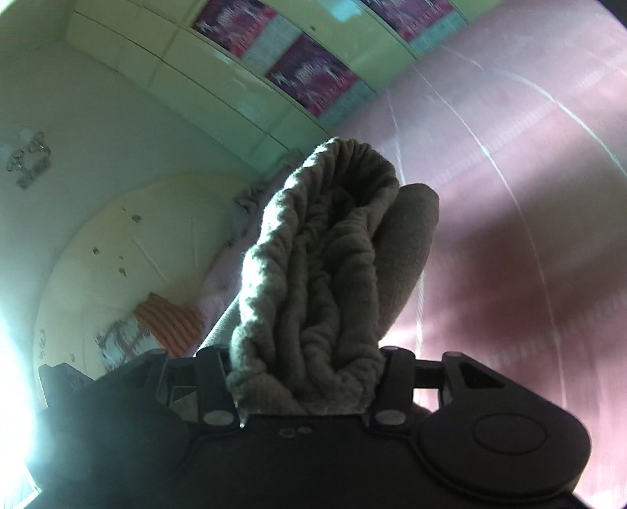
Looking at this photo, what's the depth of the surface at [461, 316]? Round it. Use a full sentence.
Seen from the camera, the surface at [461, 316] lies at a depth of 0.3 m.
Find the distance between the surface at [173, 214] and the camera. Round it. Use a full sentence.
Looking through the camera, the surface at [173, 214] is about 1.4 m away.
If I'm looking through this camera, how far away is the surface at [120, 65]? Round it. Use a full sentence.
In this image, the depth of the surface at [120, 65] is roughly 1.4 m.
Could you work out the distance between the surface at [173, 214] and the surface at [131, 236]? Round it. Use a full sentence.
In the real scene, the surface at [173, 214] and the surface at [131, 236] are separated by 0.3 m, point to point.
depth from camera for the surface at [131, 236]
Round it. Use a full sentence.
The z-distance from the camera to the surface at [131, 236] is 1.2 m.
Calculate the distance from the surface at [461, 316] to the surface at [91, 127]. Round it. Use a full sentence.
The surface at [461, 316] and the surface at [91, 127] are 2.0 m apart.
